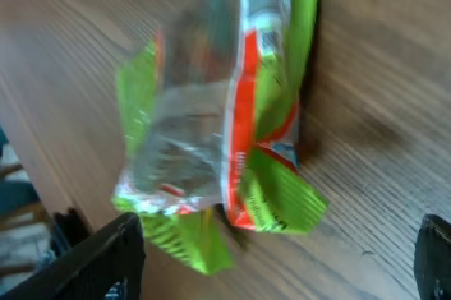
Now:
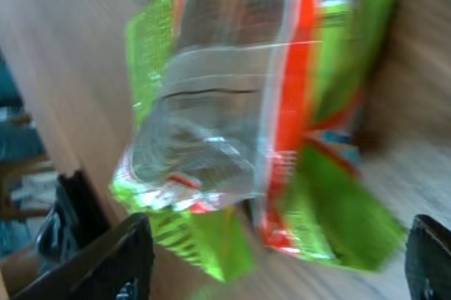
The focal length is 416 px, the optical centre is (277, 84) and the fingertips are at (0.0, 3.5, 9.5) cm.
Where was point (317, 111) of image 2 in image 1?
[261, 125]
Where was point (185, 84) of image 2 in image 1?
[168, 113]
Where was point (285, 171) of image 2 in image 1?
[241, 166]
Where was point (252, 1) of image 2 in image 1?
[214, 53]
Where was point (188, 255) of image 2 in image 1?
[177, 251]
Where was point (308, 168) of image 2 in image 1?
[259, 166]
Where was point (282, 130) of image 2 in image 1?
[236, 138]
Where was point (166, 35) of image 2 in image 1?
[151, 80]
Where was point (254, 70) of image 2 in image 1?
[217, 100]
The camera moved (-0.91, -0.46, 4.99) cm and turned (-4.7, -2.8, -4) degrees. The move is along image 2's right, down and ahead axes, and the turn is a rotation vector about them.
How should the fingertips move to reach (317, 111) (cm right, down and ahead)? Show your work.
In image 1: (261, 125)
Lens distortion: small
Without the rotation = (261, 125) rotated by (4.7, 2.8, 4) degrees = (280, 90)
Disparity in x = 280 - 317 = -37 px
Pixels from centre = 280 - 277 = 3 px
Depth = (focal length * move right - pixels from centre * move ahead) / disparity = (416 * (-0.91) - 3 * 4.99) / (-37) = (-378.56 - 14.97) / (-37) = -393.53 / (-37) = 10.6 cm
Right of the camera = (x - centre x) * depth / focal length = (317 - 277) * 10.6 / 416 = 1.0 cm
Down from the camera = (y - centre y) * depth / focal length = (111 - 84) * 10.6 / 416 = 0.7 cm
From the fingertips = (right, down, depth) - fingertips = (1.0, 0.7, 10.6) - (0.0, 3.5, 9.5) = (1.0, -2.8, 1.1) cm
Between the fingers? no
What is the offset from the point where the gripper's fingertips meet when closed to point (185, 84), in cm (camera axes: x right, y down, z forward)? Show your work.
In image 1: (168, 113)
Lens distortion: small
Without the rotation = (168, 113) rotated by (4.7, 2.8, 4) degrees = (189, 72)
Disparity in y = 72 - 84 = -12 px
Pixels from centre = 72 - 84 = -12 px
Depth = (focal length * move down - pixels from centre * move ahead) / disparity = (416 * (-0.46) - (-12) * 4.99) / (-12) = (-191.36 - (-59.88)) / (-12) = -131.48 / (-12) = 11.0 cm
Right of the camera = (x - centre x) * depth / focal length = (185 - 277) * 11.0 / 416 = -2.4 cm
Down from the camera = (y - centre y) * depth / focal length = (84 - 84) * 11.0 / 416 = 0.0 cm
From the fingertips = (right, down, depth) - fingertips = (-2.4, 0.0, 11.0) - (0.0, 3.5, 9.5) = (-2.4, -3.5, 1.5) cm
Between the fingers? no
